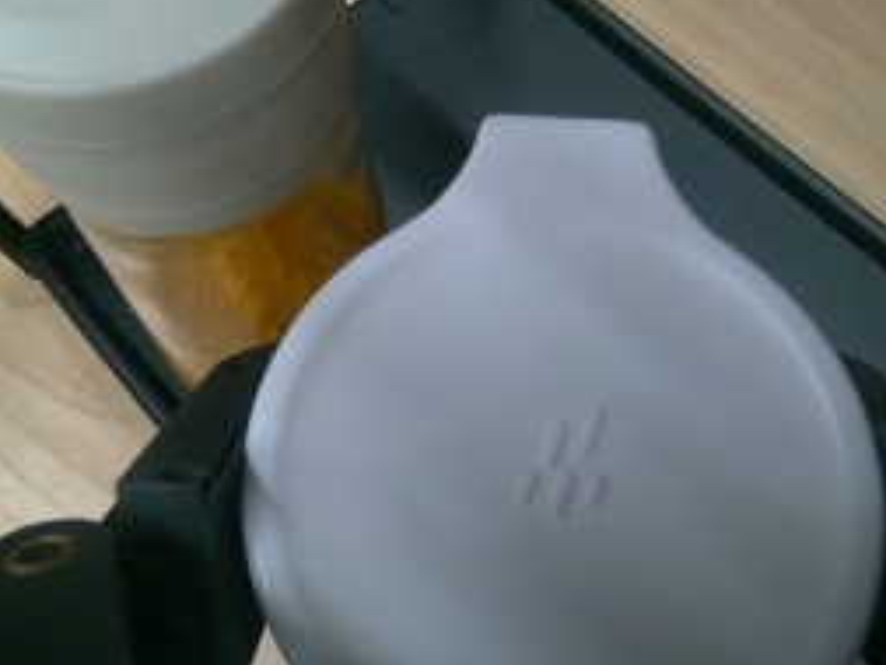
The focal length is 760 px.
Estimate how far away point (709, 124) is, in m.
0.250
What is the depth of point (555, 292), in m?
0.064
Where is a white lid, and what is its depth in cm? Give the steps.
Position in the image: (565, 484)
Opposite edges: (250, 437), (866, 437)
Size in the image = 866 − 250 = 616 px
Actual size ≈ 5.0 cm
Distance = focal length × actual size / size in the image = 760 × 5.0 / 616 = 6.2 cm
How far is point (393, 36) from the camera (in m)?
0.263
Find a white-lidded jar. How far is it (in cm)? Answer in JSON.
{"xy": [131, 40], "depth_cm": 8.6}
